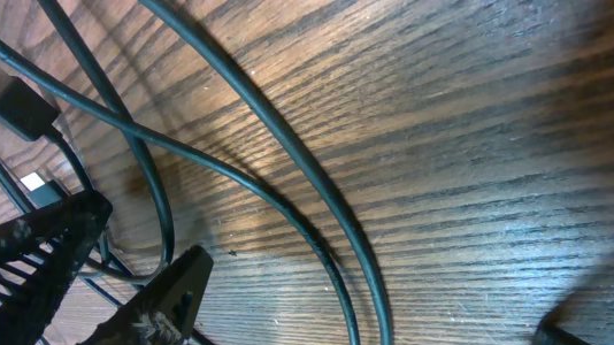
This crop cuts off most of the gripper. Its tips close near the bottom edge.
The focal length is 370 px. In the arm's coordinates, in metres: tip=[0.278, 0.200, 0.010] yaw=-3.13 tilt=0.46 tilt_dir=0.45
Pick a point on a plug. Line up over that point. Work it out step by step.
Plug: at (21, 109)
Where the gripper would land: (384, 283)
Offset right in the image ≈ -0.136 m
Offset up in the image ≈ 0.035 m
Image right, in the arm's axes = (cos(yaw), sin(yaw)) = (cos(-3.13), sin(-3.13)) = (-1.000, -0.012)
Image up, in the arm's axes = (-sin(yaw), cos(yaw)) = (0.012, -1.000)
Move = offset right * image right + offset up * image up = -0.136 * (-1.000, -0.012) + 0.035 * (0.012, -1.000) = (0.136, -0.033) m
New position = tip + move = (0.278, 0.200) + (0.136, -0.033) = (0.414, 0.167) m
Length of the move = sqrt(0.136^2 + (-0.033)^2) = 0.140 m
Lined up before the move (within 0.02 m)? 0.140 >= 0.02, so no
